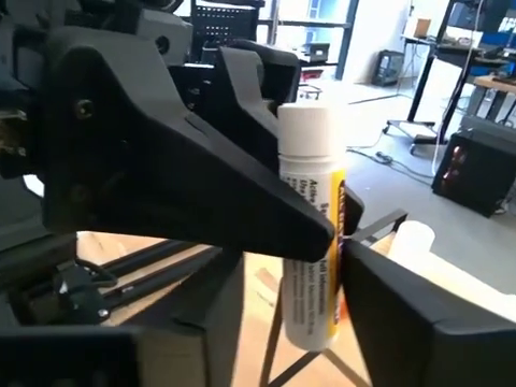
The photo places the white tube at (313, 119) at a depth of 0.09 metres.
